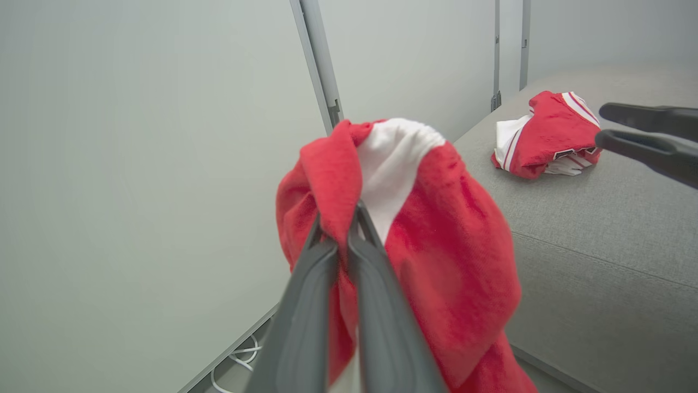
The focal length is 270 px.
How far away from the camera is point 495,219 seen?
8.6cm

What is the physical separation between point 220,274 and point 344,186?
605 millimetres

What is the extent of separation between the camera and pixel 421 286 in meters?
0.09

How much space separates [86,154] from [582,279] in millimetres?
724

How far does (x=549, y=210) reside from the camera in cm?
38.1

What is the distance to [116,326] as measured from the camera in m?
0.46

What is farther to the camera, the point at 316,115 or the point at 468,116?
the point at 468,116

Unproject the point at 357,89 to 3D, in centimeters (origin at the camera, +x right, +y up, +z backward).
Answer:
(2.6, 28.0, -75.7)

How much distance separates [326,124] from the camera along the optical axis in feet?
2.32

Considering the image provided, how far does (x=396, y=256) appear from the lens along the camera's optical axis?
91 millimetres

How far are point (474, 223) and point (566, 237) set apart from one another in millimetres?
367

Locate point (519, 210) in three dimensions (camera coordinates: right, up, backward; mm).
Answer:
(261, -36, -402)

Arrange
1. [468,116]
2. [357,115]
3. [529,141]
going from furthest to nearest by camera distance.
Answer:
[468,116] > [357,115] > [529,141]

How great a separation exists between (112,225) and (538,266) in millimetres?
667

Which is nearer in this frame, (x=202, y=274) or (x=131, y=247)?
(x=131, y=247)

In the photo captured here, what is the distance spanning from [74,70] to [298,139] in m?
0.40

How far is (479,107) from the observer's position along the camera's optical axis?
1335 millimetres

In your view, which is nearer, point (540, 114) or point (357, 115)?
point (540, 114)

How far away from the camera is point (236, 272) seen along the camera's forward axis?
0.61 metres

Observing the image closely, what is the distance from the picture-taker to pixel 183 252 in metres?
0.52

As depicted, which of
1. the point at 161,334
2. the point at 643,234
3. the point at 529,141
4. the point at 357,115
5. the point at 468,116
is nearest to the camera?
the point at 643,234

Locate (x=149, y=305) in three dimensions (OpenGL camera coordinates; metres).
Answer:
(-0.384, -0.227, -0.497)

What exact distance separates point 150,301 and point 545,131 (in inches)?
29.77
